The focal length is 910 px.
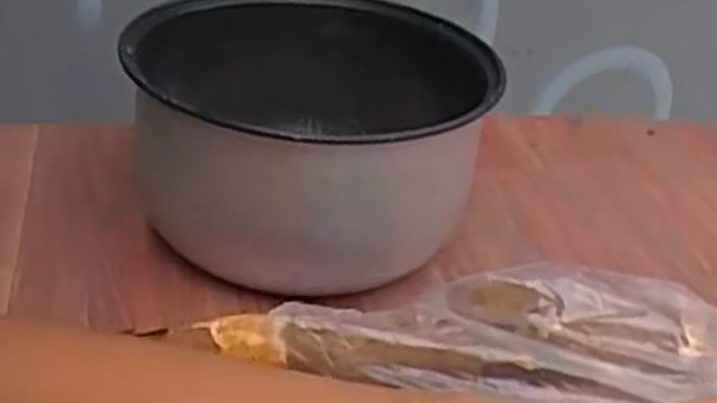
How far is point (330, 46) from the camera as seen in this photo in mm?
650

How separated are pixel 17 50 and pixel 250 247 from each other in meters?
0.835

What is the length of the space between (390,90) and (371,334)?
301mm

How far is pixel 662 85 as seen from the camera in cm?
101.3

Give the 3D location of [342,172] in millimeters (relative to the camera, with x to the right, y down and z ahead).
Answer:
(-9, -15, 466)

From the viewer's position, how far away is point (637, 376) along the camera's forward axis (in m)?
0.397

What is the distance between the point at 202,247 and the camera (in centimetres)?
53.2

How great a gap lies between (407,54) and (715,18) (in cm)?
50.6

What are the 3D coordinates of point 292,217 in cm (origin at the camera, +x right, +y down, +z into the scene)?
(-3.6, 0.8, 49.2)

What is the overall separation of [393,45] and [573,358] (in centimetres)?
30.1

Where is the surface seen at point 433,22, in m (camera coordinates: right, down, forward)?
(0.051, -0.123, 0.621)

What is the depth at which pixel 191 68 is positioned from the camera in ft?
2.207

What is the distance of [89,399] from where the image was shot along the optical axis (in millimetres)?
331

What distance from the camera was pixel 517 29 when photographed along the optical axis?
39.32 inches

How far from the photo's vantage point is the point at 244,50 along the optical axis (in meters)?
0.658

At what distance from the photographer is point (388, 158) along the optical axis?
46.5 centimetres
